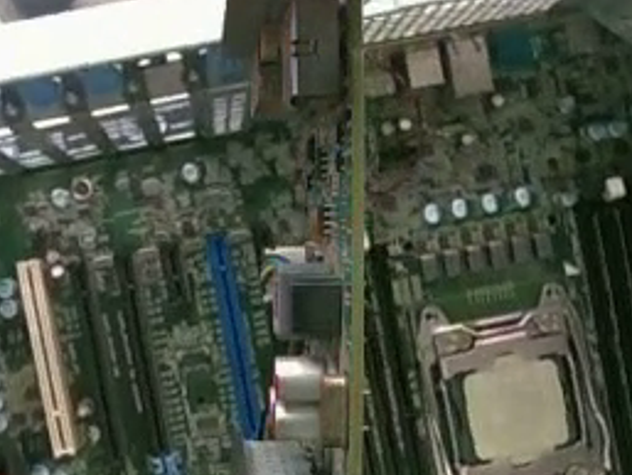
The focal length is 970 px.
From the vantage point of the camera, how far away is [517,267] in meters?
0.442

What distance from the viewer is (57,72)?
27.8cm

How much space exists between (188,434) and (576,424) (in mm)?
173

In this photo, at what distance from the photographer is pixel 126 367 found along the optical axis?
0.422 m

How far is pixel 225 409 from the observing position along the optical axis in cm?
42.6

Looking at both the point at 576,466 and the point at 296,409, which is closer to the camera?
the point at 296,409

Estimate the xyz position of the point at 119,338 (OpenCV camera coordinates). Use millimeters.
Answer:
(-87, 45, 422)

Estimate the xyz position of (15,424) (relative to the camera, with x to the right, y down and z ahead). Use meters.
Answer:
(-0.132, 0.082, 0.414)

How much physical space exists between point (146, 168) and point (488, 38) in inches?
6.21

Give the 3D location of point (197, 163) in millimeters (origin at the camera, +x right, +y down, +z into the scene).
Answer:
(-53, -32, 430)

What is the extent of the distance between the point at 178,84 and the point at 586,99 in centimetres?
21.1

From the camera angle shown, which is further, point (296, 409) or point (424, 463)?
point (424, 463)

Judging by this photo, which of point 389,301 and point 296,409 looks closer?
point 296,409

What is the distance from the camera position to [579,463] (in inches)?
17.21

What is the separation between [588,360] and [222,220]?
176 millimetres

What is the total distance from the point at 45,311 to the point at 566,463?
0.786 feet

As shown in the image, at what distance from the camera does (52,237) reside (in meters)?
0.422

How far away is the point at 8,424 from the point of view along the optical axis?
1.354 feet

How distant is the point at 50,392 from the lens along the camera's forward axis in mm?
405

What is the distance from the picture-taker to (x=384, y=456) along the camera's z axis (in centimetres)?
43.0

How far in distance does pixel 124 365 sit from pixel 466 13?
20.4cm
